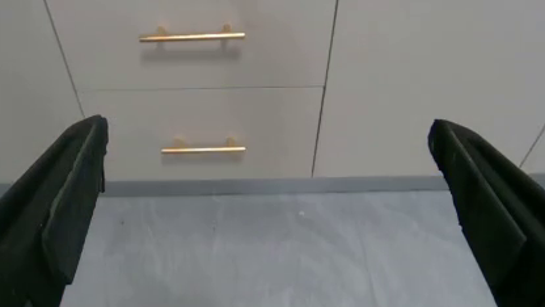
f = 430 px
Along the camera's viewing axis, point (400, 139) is 874 mm out.
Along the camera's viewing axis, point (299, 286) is 830 mm out.
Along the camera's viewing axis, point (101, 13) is 597 mm out.
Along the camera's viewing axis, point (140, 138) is 785 mm out.
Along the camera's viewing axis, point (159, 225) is 902 mm out.
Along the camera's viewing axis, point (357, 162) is 907 mm out.
